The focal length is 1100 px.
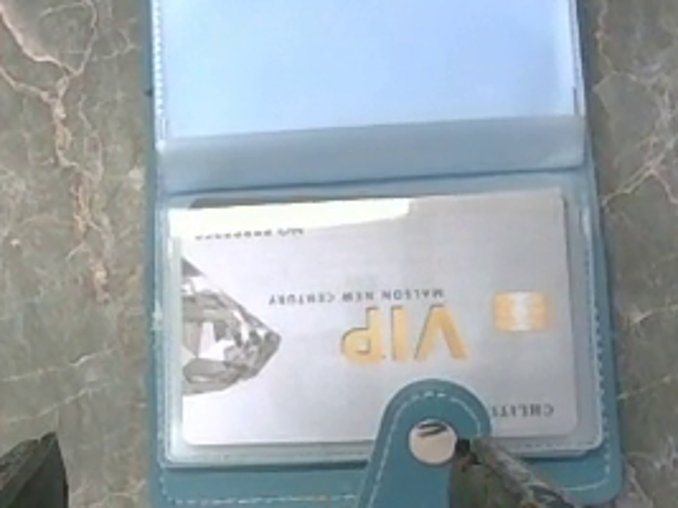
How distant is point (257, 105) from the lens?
252 mm

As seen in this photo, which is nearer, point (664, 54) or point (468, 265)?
point (468, 265)

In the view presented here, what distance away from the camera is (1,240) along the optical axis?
26.2cm

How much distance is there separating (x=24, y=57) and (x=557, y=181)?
0.436 ft

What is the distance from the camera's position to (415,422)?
0.708 feet

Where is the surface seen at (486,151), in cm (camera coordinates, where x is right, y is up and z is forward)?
(3.2, 2.2, 24.8)

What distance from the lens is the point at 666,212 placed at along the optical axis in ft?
0.840

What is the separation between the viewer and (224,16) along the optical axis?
0.256 meters

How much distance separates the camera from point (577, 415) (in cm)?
23.6

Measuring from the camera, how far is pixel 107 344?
255mm

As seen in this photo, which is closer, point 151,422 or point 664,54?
point 151,422

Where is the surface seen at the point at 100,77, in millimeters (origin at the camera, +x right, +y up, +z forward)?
(-59, 43, 270)

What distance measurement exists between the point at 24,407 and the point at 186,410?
4.2cm

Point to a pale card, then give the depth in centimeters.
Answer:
(374,323), 24.2 centimeters

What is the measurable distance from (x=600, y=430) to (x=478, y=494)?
0.368ft

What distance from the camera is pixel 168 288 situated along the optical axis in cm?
24.7

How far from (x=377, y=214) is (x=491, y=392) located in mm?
47
